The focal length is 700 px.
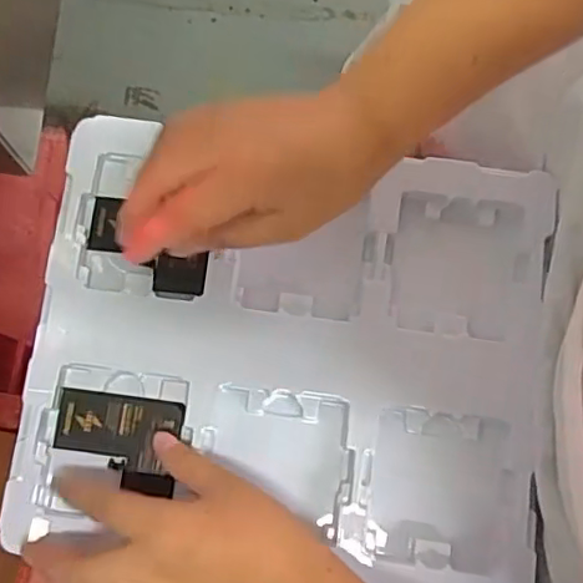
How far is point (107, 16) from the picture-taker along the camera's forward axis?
3.530ft

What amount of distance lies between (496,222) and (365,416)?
15.5 centimetres

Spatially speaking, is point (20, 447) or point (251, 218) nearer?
point (251, 218)

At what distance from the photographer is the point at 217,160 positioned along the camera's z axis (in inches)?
12.37

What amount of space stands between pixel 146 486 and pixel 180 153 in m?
0.21

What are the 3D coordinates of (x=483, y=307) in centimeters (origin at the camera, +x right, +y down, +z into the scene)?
(12.3, 1.0, 45.2)

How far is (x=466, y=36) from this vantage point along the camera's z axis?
0.31m

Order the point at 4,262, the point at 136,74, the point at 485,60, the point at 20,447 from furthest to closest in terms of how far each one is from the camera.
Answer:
the point at 136,74, the point at 4,262, the point at 20,447, the point at 485,60

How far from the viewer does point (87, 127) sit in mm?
452

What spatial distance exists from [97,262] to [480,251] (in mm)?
248

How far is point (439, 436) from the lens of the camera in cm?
43.6

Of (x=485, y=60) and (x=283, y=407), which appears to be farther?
(x=283, y=407)

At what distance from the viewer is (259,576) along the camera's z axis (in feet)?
1.09

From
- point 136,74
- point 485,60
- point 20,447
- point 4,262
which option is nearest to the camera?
point 485,60

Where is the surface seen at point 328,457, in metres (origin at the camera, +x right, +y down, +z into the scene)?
(0.023, 0.103, 0.431)

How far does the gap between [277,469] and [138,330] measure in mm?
121

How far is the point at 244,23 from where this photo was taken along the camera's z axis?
1079 mm

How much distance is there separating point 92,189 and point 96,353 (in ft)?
0.35

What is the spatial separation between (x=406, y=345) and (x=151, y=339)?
160mm

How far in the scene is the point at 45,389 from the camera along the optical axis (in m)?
0.42

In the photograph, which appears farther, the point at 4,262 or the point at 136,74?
the point at 136,74

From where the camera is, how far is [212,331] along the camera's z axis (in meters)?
0.43

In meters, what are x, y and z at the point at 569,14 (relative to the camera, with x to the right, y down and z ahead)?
(0.124, -0.123, 0.318)
